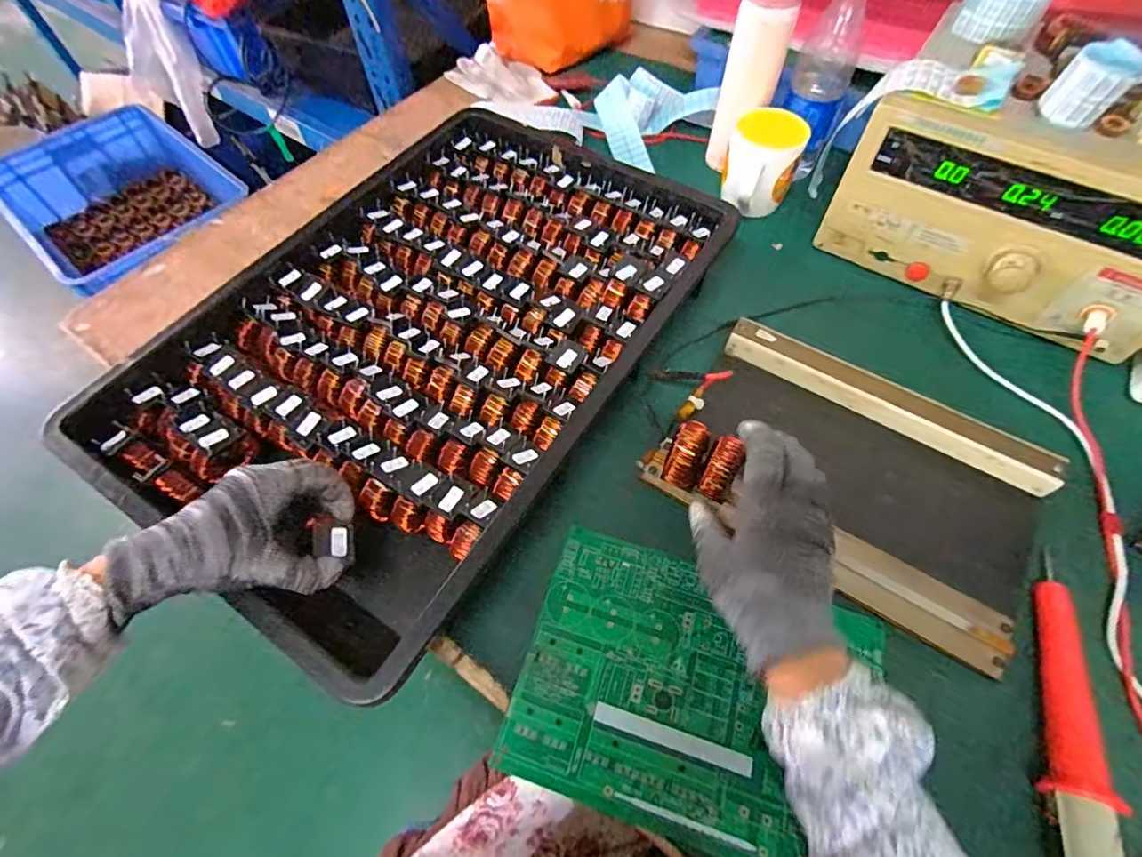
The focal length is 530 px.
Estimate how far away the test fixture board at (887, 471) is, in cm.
46.5
